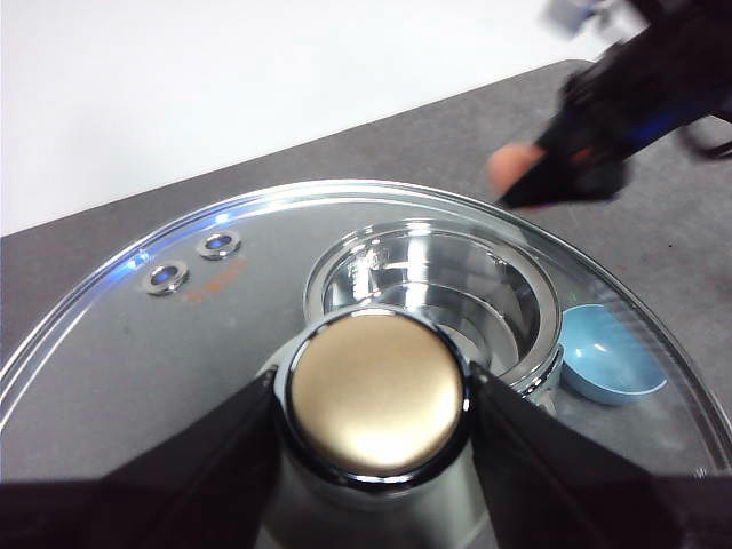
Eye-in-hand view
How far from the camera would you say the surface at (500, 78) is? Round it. Roughly 44 in.
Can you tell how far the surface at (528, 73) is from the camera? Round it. Roughly 44 in.
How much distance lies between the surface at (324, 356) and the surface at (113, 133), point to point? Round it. Roughly 31 in.
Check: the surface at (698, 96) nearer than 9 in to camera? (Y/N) N.
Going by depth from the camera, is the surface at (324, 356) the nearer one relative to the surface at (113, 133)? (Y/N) Y.
